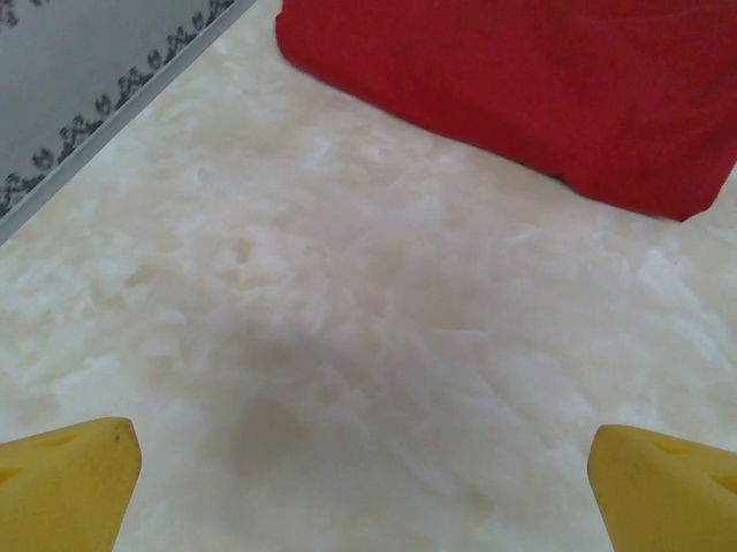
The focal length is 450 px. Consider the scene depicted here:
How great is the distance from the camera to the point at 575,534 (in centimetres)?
15.6

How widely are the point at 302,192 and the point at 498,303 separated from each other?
0.368 ft

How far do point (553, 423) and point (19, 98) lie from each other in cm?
33.7

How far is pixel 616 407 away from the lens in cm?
17.9

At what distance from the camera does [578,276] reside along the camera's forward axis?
0.689ft

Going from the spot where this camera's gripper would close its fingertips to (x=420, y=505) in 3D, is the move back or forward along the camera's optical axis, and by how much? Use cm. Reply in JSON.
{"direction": "forward", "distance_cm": 6.7}

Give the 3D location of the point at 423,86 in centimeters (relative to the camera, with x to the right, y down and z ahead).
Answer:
(3.3, -10.3, 24.0)

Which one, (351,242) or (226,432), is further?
(351,242)

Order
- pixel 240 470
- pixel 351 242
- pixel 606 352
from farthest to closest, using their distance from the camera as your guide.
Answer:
pixel 351 242
pixel 606 352
pixel 240 470

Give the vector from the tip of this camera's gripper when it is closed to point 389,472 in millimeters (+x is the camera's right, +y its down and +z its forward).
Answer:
(10, 37, 73)

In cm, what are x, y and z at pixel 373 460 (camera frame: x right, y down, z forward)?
(0.5, 6.7, 16.8)

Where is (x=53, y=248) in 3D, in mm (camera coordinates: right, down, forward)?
(-148, -15, 217)

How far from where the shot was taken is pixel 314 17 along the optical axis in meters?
0.248

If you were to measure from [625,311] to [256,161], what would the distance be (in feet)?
0.648

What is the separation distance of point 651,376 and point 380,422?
0.114 metres

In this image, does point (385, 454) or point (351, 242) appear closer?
point (385, 454)

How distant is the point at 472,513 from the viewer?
15.9cm

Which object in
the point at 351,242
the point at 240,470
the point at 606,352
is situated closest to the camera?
the point at 240,470

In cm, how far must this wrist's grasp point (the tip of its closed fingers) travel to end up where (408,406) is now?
8.8

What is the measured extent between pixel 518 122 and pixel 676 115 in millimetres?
68

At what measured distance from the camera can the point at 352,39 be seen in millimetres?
245

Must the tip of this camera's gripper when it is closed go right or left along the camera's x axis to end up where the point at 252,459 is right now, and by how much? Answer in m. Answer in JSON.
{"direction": "left", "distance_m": 0.041}

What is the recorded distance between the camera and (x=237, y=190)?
0.774ft

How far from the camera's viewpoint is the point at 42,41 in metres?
0.269

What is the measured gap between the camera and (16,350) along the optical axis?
0.623 ft

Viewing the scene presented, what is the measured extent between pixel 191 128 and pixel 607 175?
0.225 meters

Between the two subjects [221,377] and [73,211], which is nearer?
[221,377]
